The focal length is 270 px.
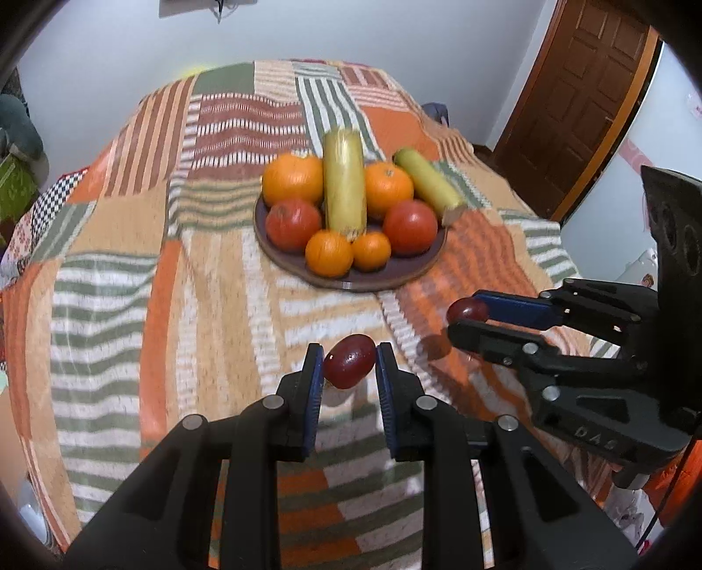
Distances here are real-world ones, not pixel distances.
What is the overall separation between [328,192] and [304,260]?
0.204 ft

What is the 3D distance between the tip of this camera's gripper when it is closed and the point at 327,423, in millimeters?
58

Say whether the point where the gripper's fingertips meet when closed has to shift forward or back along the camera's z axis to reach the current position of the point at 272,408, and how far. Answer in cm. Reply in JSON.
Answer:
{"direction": "back", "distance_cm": 5.5}

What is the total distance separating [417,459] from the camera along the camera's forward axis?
66 millimetres

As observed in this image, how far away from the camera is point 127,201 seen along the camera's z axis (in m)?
0.239

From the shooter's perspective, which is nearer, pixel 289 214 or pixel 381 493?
pixel 381 493

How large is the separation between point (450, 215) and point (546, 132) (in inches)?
78.99

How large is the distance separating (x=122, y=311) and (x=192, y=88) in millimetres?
383

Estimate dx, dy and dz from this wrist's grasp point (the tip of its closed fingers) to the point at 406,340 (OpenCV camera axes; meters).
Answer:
(0.041, 0.008, 0.062)

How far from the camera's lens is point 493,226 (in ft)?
0.941

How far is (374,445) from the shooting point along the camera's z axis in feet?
0.469

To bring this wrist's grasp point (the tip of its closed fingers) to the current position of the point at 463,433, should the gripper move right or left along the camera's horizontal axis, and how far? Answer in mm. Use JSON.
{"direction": "right", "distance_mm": 32}

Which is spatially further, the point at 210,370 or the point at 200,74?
the point at 200,74

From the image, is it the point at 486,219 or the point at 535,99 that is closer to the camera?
the point at 486,219

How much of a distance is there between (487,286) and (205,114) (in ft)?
1.453

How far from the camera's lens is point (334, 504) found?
114 millimetres

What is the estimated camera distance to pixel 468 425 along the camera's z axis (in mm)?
70

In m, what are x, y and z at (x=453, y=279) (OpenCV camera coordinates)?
(0.088, -0.003, 0.222)

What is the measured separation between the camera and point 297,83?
41.4cm

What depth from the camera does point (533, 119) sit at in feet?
4.559

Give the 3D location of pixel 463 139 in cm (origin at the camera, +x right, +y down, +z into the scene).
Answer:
(24.1, -31.0, 48.6)

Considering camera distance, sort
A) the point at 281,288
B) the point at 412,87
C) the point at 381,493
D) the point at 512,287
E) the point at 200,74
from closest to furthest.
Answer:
the point at 381,493 → the point at 281,288 → the point at 512,287 → the point at 200,74 → the point at 412,87

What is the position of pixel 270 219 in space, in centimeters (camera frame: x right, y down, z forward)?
(-6.7, -5.2, 21.0)

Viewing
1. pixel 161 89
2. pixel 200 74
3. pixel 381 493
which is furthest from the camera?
pixel 200 74

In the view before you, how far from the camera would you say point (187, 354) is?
0.541 ft

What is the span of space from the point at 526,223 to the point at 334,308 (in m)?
0.288

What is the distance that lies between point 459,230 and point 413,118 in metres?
0.313
